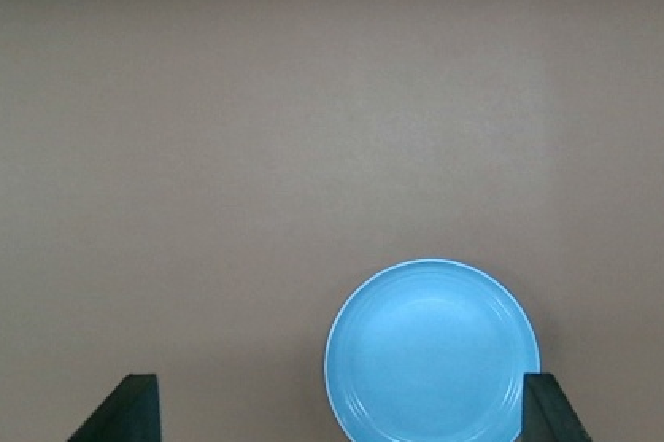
The blue plate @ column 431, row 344 sits 586 mm from the camera.
Compared with the fingertips, the blue plate sits off to the side by 57 mm right.
